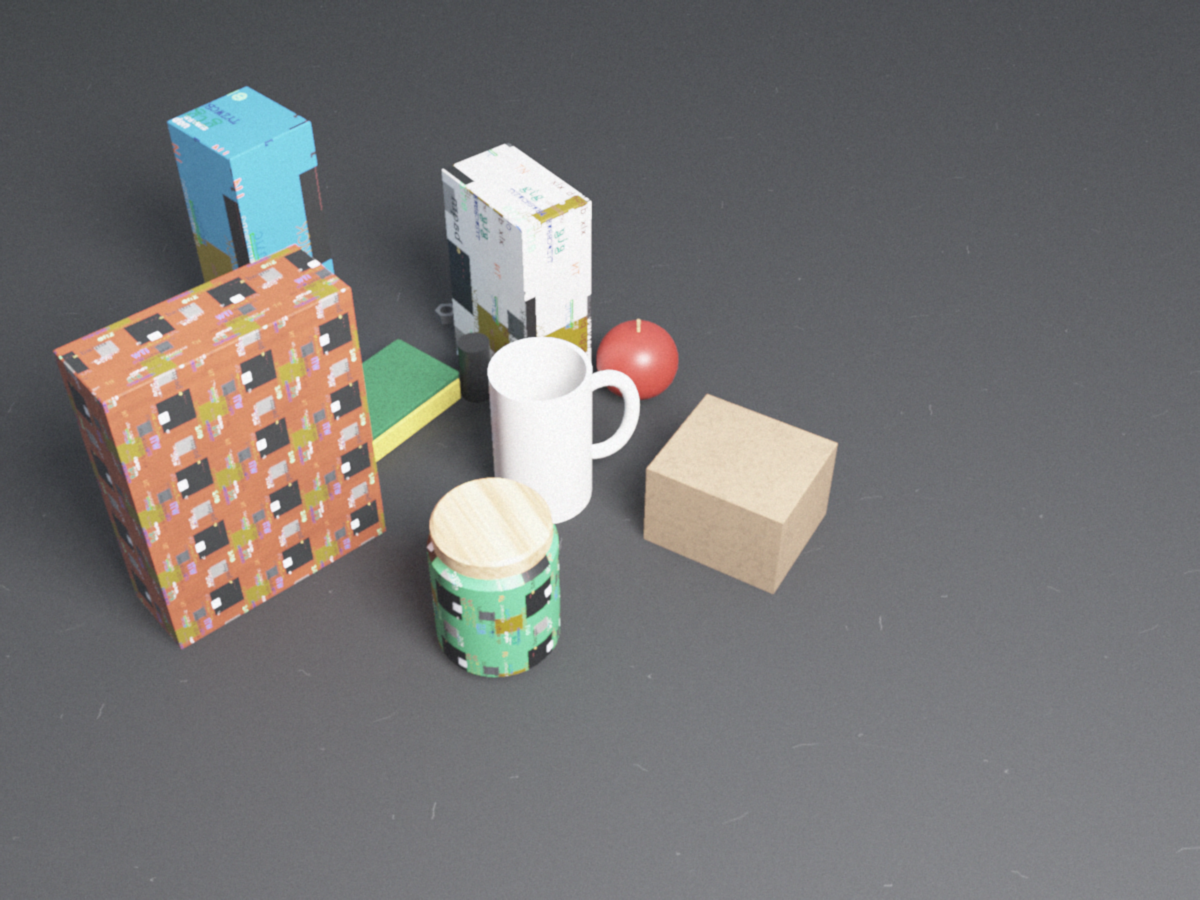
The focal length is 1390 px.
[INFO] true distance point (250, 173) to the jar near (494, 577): 0.359 m.
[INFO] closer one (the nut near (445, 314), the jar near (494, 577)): The jar.
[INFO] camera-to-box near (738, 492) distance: 0.897 m.
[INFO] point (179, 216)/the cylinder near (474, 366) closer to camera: The cylinder near (474, 366).
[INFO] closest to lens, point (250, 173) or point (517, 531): Point (517, 531).
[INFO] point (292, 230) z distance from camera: 1.020 m.
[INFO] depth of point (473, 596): 0.816 m.
